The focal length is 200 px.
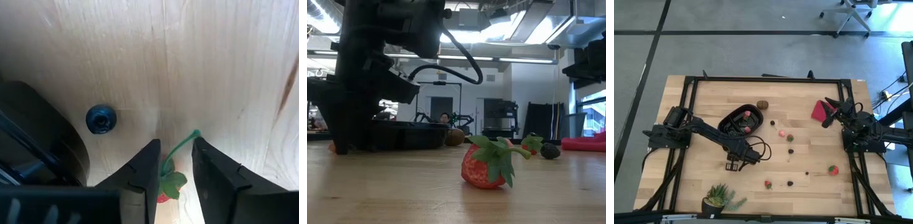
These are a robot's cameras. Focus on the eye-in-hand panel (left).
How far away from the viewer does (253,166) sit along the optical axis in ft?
0.336

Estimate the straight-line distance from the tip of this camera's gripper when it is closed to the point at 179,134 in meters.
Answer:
0.011

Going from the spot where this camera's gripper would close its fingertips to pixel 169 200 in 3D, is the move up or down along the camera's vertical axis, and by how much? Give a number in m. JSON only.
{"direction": "down", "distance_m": 0.037}

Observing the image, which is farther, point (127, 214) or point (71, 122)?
point (71, 122)

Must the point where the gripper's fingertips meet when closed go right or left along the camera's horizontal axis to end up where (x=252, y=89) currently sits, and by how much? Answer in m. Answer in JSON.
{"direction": "right", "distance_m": 0.031}

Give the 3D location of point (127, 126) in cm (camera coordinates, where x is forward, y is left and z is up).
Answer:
(10.8, 1.1, -0.7)

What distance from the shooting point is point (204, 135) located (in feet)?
0.328

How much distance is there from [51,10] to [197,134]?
0.087 metres

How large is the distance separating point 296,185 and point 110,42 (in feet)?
0.383

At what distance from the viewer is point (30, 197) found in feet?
0.116

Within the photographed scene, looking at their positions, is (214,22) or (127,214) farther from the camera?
(214,22)

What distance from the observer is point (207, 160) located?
7.7cm

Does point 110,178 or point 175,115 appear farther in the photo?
point 175,115

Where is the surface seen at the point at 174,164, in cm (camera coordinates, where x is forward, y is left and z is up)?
(10.9, -1.3, -2.9)

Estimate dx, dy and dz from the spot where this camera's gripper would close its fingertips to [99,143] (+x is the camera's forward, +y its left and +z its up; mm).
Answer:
(8, 42, 2)

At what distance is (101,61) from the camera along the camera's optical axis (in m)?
0.093

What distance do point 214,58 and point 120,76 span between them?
0.042 m

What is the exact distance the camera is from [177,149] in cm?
10.6

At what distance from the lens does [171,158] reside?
108 mm

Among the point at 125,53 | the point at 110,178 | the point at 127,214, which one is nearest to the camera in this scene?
the point at 127,214

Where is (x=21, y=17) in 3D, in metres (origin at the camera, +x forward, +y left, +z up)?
(0.091, 0.057, 0.042)

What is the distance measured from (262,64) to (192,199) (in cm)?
8.9

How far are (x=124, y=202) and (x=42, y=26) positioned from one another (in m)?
0.088

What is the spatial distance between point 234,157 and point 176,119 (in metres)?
0.037

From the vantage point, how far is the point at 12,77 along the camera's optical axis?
109 millimetres

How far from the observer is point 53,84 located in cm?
10.5

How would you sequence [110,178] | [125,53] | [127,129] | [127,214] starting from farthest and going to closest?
[127,129] > [125,53] > [110,178] > [127,214]
